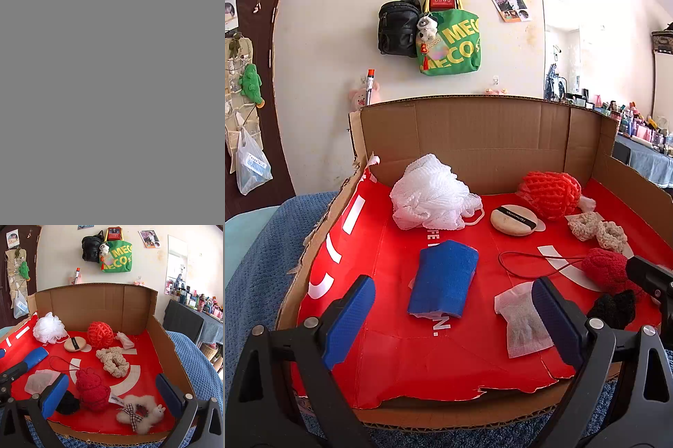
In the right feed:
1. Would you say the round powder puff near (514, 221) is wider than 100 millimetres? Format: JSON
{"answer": false}
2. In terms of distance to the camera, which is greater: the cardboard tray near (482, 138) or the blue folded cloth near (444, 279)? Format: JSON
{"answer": "cardboard tray"}
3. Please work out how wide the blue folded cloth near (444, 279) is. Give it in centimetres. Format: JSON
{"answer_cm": 4.4}
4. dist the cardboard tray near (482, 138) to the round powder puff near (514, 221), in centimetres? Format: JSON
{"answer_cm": 11.3}
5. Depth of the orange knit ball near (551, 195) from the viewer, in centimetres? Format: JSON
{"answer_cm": 22.5}
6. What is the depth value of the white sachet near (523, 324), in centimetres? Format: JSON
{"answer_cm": 12.4}
